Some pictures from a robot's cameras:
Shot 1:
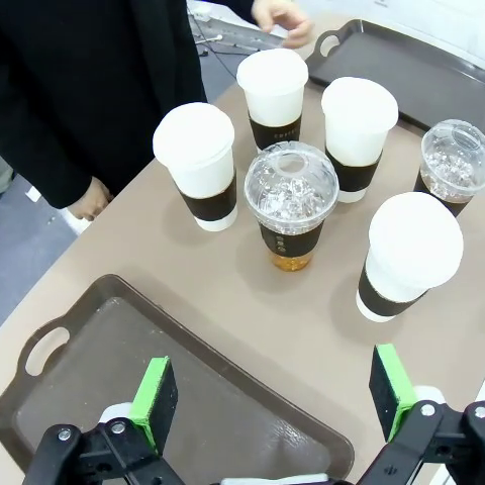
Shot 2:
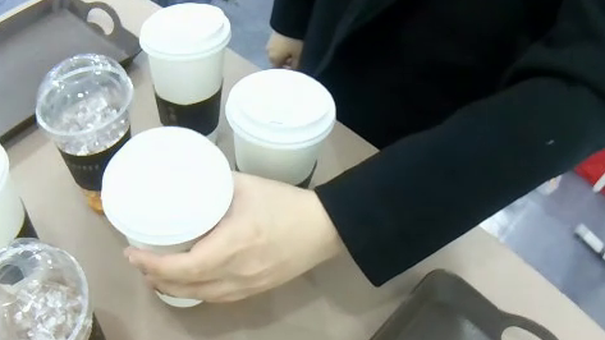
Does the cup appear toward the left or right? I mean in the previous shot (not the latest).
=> right
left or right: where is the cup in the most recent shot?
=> left
